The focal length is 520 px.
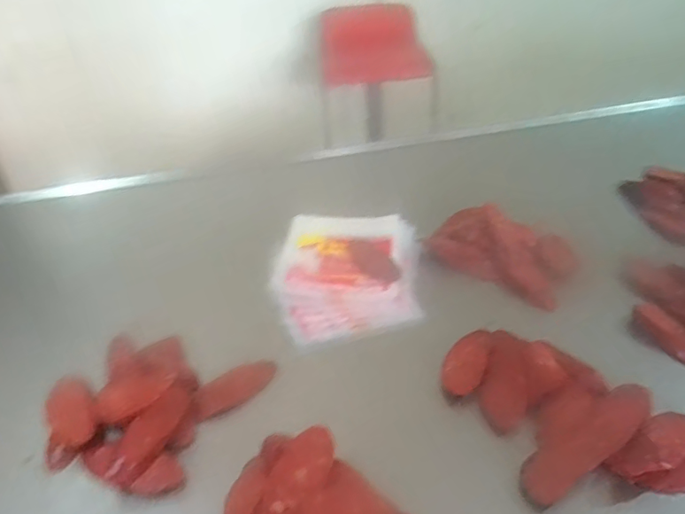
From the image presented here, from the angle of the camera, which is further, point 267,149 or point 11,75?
point 267,149

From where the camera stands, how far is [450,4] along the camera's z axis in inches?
75.25

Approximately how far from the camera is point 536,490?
0.417 meters

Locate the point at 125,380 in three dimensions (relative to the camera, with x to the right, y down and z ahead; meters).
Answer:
(-0.214, 0.122, 0.509)

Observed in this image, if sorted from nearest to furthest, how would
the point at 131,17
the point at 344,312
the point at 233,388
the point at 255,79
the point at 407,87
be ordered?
the point at 233,388, the point at 344,312, the point at 407,87, the point at 131,17, the point at 255,79

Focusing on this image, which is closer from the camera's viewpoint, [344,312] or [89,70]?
[344,312]

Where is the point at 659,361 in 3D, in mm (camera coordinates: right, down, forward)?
(333, 109, 542)

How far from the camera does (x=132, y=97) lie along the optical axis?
6.688ft

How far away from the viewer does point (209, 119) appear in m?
2.165

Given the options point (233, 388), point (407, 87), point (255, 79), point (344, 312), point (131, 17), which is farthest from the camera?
point (255, 79)

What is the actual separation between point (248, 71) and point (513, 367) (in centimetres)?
186.3

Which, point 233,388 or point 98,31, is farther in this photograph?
point 98,31

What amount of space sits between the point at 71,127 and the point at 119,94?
22.3 centimetres

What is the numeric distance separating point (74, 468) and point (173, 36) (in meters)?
1.834

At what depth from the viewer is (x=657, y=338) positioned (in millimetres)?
560

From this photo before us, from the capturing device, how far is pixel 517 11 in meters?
1.660

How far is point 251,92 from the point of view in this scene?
211.0 centimetres

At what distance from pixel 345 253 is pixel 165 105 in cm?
167.7

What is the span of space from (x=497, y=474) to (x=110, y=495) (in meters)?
0.344

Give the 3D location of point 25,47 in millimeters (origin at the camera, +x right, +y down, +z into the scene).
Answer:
(-1087, -717, 1770)

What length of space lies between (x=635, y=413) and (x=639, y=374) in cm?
8.7

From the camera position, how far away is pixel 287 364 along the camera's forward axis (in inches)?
21.49

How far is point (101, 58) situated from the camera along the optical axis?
1914mm
